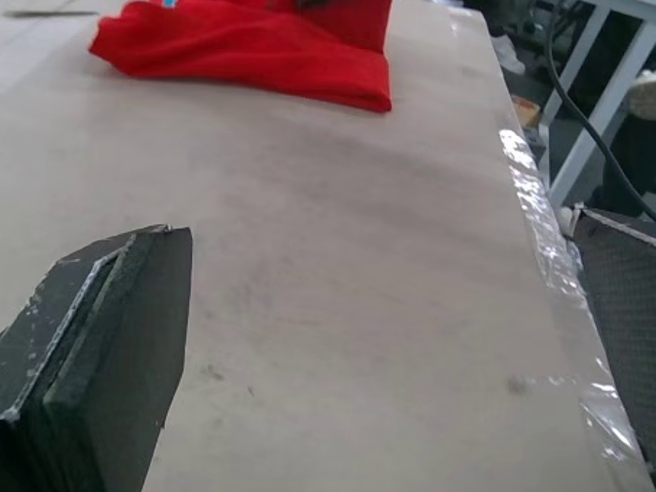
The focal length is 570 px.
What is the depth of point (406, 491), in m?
0.200
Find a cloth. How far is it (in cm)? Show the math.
Pixel: (234, 29)
Endpoints: (130, 4), (383, 40)
Apparent size = √((383 - 130)² + (40 - 4)²) = 256 px
Physical size ≈ 20.7 cm
Distance from the camera = focal length · physical size / apparent size = 570 · 20.7 / 256 = 46.1 cm
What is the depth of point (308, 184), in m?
0.351
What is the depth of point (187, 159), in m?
0.345
